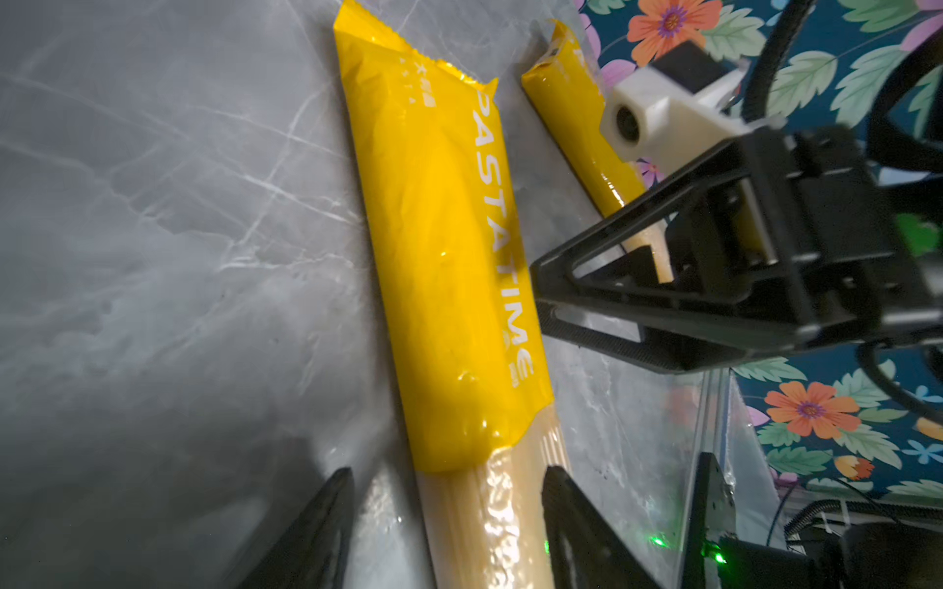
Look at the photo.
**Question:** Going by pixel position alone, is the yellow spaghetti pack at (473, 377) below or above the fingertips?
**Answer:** above

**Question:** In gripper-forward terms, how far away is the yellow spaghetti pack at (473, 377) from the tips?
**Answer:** 30 mm

